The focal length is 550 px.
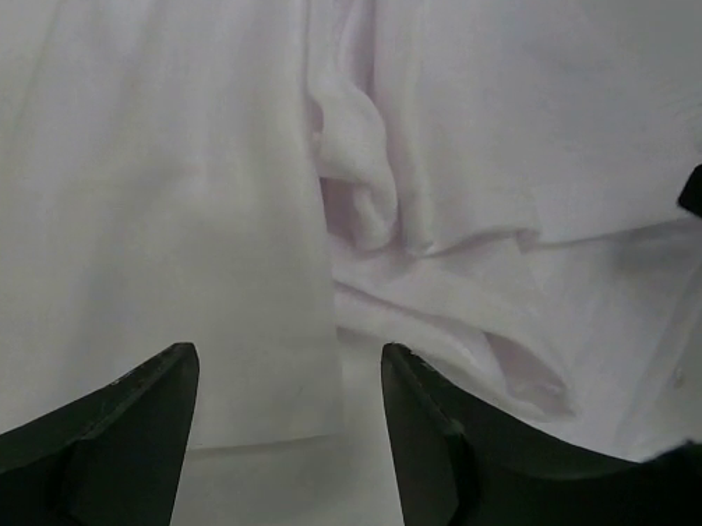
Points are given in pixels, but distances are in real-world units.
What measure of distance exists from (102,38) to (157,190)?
0.183ft

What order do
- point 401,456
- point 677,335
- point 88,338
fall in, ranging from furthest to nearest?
point 677,335, point 88,338, point 401,456

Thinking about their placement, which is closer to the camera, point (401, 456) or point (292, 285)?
point (401, 456)

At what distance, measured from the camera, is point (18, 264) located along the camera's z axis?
17.0cm

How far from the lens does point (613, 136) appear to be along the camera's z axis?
0.650 ft

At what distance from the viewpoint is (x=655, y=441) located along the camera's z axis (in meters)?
0.189

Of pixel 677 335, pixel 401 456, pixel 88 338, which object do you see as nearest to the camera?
pixel 401 456

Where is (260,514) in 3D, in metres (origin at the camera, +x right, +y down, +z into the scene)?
(-0.030, 0.082, 0.171)

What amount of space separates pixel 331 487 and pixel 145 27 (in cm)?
16.7

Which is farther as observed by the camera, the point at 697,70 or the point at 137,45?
the point at 697,70

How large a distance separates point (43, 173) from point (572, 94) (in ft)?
0.598

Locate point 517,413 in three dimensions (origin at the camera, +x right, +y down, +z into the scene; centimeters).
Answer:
(5.4, 4.9, 18.0)

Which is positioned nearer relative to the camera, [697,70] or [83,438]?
[83,438]

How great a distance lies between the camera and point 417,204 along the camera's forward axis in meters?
0.183

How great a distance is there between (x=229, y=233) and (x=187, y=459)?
2.97 inches

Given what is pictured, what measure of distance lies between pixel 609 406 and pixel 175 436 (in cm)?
14.4

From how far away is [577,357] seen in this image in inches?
7.41

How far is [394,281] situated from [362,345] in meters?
0.024

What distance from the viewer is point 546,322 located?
186 mm

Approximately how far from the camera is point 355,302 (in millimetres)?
178

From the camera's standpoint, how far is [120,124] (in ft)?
0.586

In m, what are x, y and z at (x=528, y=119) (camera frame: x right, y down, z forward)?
(0.060, -0.049, 0.195)

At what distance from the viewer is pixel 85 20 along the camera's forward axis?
0.595ft
